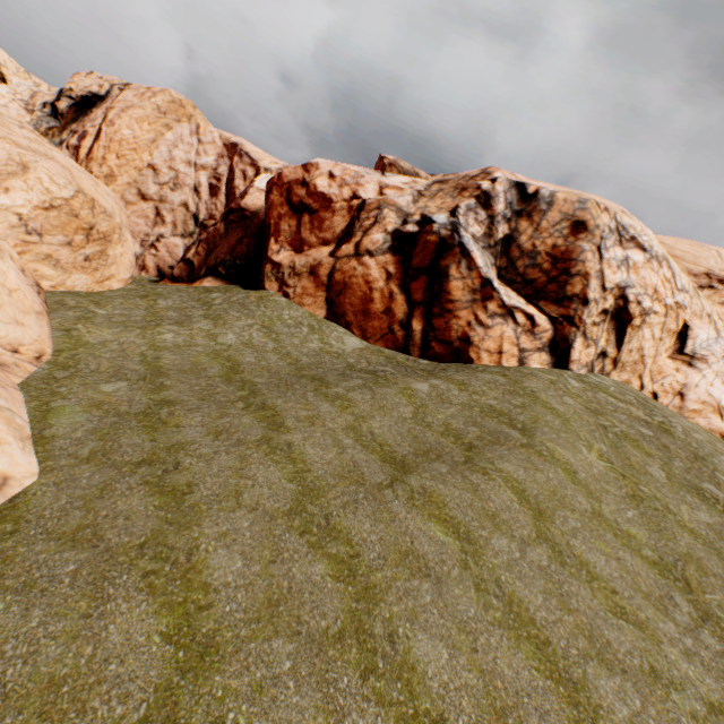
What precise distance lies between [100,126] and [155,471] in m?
66.6

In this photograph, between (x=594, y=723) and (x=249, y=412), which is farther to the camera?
(x=249, y=412)

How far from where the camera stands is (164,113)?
5434cm

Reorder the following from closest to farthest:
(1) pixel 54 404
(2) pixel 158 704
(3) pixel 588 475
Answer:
(2) pixel 158 704, (1) pixel 54 404, (3) pixel 588 475

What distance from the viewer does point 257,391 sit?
14664 mm

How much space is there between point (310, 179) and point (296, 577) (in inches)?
1090

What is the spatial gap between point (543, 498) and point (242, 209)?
34553 millimetres

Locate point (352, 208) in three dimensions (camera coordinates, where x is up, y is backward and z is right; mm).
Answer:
(11175, -26391, -701)

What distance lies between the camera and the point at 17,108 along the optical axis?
58.0m

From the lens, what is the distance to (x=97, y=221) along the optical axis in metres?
23.0

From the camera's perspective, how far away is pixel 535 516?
10695 mm

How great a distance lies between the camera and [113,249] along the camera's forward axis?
82.3 feet

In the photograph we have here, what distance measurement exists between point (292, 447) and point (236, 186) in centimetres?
4744

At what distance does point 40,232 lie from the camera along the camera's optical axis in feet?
67.6

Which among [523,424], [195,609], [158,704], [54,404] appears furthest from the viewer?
[523,424]

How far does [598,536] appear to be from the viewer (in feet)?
35.5

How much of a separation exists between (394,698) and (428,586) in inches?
89.2

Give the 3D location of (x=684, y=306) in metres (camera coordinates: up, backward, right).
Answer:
(3.93, -25.41, 22.67)

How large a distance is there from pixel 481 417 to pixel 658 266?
19.6 meters

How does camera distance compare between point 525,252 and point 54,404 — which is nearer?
point 54,404

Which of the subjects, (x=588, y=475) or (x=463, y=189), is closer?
(x=588, y=475)

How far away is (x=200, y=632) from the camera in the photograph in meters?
5.99

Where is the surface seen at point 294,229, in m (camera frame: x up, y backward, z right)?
(10.51, -28.62, -5.32)
